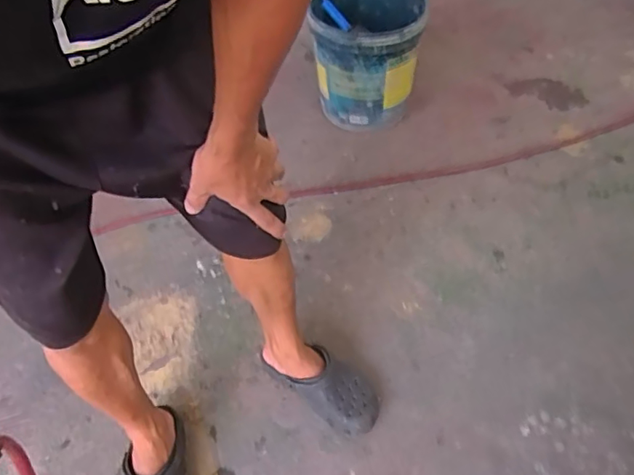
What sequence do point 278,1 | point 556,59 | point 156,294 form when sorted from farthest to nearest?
point 556,59
point 156,294
point 278,1

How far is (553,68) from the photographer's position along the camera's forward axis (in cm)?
187.3

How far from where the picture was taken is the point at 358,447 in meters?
0.996

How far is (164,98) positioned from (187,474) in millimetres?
707

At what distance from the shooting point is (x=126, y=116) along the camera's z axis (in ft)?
1.934

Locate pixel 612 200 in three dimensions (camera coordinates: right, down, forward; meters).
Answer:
(0.783, -0.097, 1.413)

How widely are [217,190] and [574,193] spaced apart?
1.130m

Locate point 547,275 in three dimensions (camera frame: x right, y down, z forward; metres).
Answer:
(0.541, 0.090, 1.252)

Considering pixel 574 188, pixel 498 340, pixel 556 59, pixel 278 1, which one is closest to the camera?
pixel 278 1

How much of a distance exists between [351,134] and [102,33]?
4.495 ft

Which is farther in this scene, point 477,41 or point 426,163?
point 477,41

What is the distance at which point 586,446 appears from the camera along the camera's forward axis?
98.4cm

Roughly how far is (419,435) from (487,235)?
54.8cm

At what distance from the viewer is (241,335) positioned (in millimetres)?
1183

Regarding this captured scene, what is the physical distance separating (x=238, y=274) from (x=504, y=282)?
0.689 m

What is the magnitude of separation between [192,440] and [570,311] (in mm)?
851

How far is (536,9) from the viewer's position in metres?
2.236

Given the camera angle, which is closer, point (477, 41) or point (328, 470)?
point (328, 470)

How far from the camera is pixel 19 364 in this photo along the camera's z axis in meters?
1.166

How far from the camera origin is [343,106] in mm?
1580

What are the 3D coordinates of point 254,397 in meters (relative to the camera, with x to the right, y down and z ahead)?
(-0.125, 0.321, 1.079)

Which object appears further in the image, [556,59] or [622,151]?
[556,59]

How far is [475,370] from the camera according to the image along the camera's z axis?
1091 mm
